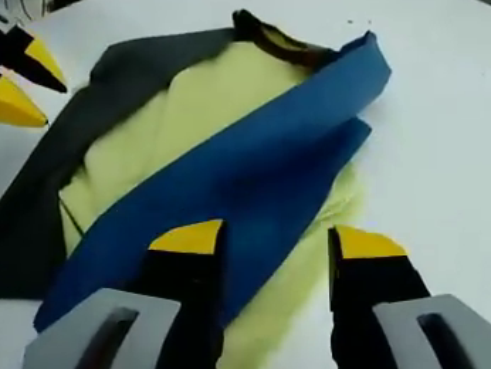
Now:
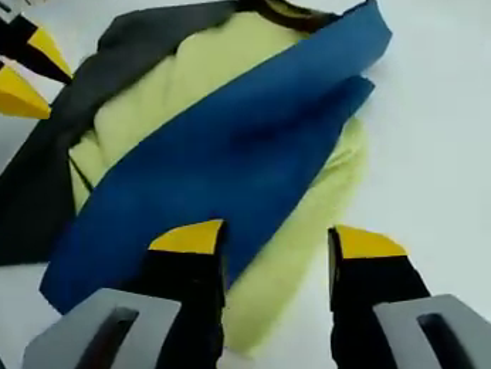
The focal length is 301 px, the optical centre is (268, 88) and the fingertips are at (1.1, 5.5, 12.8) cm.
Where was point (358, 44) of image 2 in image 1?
[356, 85]
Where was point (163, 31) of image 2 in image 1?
[158, 63]
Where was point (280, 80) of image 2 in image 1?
[277, 121]
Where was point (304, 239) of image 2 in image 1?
[296, 288]
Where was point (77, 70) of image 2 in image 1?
[69, 100]
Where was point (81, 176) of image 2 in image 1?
[72, 220]
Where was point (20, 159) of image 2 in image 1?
[13, 192]
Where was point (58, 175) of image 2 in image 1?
[49, 215]
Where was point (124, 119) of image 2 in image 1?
[115, 160]
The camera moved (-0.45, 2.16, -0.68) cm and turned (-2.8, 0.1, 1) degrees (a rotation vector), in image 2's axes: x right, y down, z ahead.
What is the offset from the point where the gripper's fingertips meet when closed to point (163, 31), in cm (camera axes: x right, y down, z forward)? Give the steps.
Match in image 1: (158, 63)
Lens distortion: too large to triangulate
Depth by eye ~ 30.2 cm
Right of the camera ~ -11.2 cm
Down from the camera ~ -6.0 cm
Offset = (right, down, depth) - fingertips = (-11.2, -6.0, 30.2) - (1.1, 5.5, 12.8) = (-12.3, -11.5, 17.4) cm
If I closed now, would that point be between the fingertips? no
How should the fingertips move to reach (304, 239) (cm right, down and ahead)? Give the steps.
Match in image 1: (296, 288)
Lens distortion: too large to triangulate
Depth by eye ~ 15.0 cm
Right of the camera ~ 2.0 cm
Down from the camera ~ 8.3 cm
Offset = (right, down, depth) - fingertips = (2.0, 8.3, 15.0) - (1.1, 5.5, 12.8) = (0.9, 2.8, 2.2) cm
If I closed now, would that point be between the fingertips? no
